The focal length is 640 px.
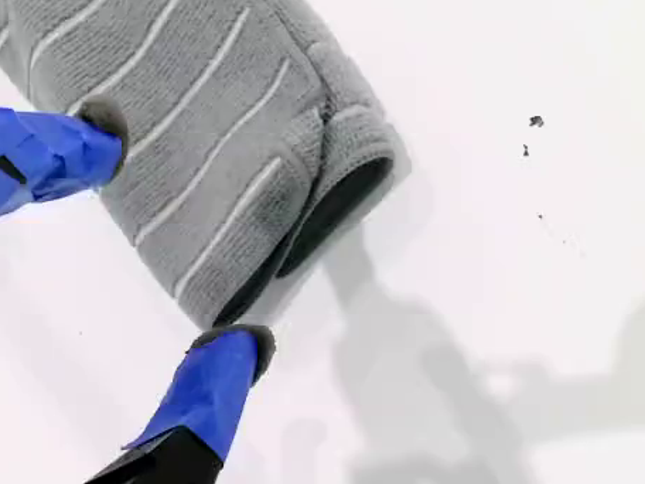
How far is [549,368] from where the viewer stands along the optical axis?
203 millimetres

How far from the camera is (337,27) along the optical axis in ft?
0.70

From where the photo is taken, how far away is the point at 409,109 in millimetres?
207

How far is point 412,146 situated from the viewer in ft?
0.69

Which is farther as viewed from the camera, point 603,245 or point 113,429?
point 113,429

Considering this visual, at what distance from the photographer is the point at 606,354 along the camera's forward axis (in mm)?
195

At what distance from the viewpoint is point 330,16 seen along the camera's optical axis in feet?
0.70

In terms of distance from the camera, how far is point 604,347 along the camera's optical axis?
194mm

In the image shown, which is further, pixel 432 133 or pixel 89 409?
pixel 89 409

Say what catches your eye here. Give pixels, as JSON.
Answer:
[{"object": "towel", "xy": [164, 71]}]

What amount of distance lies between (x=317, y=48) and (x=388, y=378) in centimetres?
11.4

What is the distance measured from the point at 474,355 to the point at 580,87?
0.291 ft

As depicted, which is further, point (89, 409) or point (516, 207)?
point (89, 409)

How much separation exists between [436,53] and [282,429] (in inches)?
5.80

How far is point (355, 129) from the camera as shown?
194mm

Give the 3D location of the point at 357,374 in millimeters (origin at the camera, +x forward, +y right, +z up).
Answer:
(232, 13, -48)

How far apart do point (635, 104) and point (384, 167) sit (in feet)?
0.24

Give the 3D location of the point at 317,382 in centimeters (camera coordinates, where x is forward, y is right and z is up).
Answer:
(23.8, -0.2, -5.3)
